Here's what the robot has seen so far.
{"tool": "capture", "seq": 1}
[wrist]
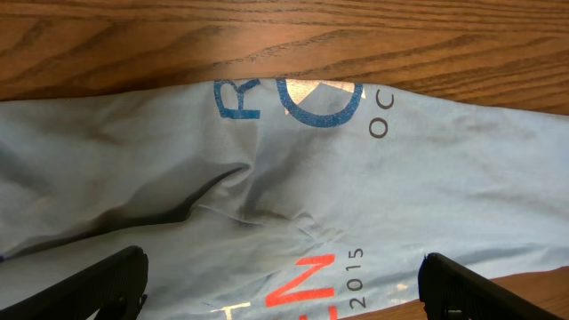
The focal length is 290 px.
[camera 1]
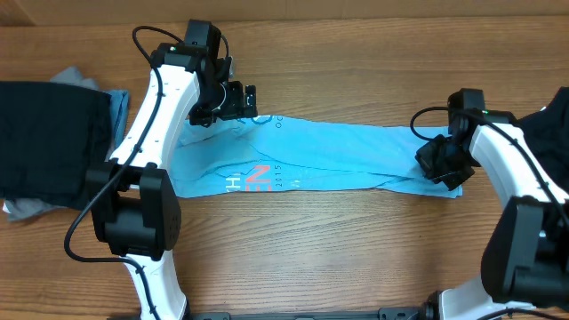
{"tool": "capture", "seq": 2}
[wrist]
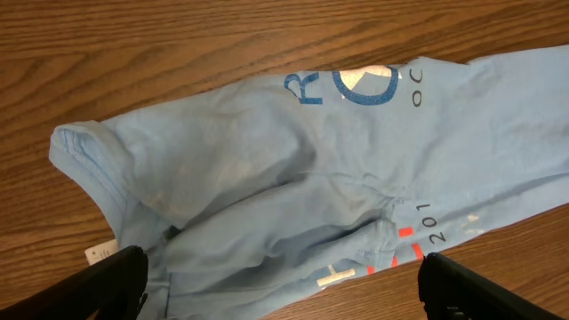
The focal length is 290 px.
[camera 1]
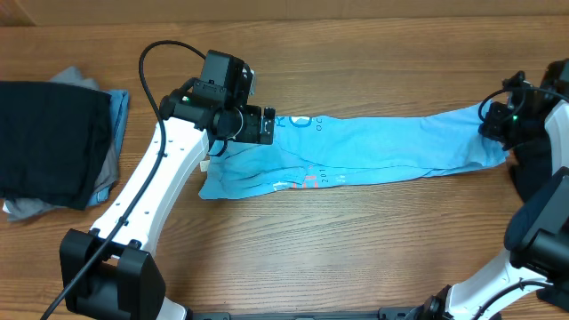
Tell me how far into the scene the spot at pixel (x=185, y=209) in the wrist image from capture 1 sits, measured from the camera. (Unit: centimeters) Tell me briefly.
I'd estimate 18.6 centimetres.
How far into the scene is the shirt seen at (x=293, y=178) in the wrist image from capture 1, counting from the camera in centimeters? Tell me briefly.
The shirt seen at (x=293, y=178) in the wrist image from capture 1 sits about 20.4 centimetres away.
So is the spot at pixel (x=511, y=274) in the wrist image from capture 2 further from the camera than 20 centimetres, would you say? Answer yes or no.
Yes
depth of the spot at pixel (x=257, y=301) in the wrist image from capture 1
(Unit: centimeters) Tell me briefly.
I'd estimate 22.0 centimetres.
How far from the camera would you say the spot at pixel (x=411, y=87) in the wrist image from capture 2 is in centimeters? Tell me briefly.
It's 24.0 centimetres away.
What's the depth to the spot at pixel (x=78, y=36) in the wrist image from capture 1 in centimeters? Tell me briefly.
Roughly 15.1 centimetres.
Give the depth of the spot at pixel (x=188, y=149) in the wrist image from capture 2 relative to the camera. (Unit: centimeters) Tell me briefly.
Approximately 21.5 centimetres.
